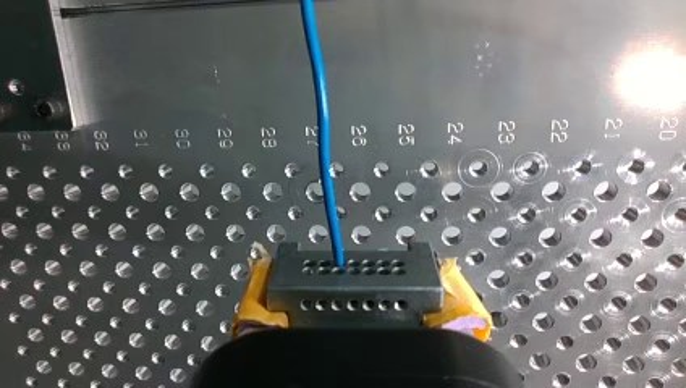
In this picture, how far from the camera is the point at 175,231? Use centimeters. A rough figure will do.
Roughly 23 cm from the viewpoint.
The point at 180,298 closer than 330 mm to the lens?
Yes.
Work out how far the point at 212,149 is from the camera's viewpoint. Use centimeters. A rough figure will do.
22 cm from the camera.
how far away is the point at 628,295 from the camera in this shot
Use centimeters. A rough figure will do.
Its depth is about 21 cm.
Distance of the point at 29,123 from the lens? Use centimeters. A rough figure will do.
Around 22 cm.
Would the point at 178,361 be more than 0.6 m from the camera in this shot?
No.
